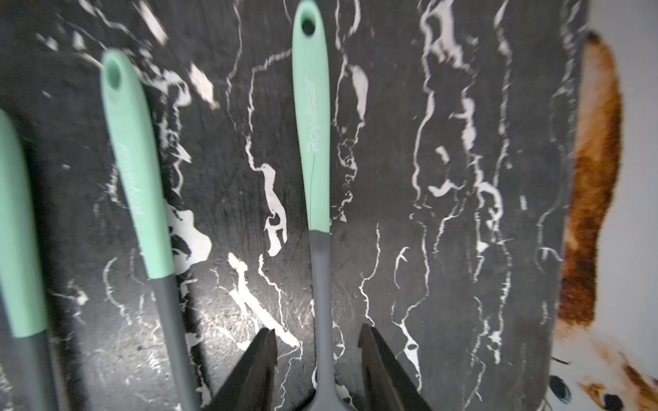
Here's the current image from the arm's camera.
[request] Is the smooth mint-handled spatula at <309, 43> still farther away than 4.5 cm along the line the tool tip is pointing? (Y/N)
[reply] Y.
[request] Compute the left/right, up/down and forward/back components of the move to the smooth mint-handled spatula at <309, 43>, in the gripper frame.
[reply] Left 0.6 cm, up 10.5 cm, forward 7.7 cm.
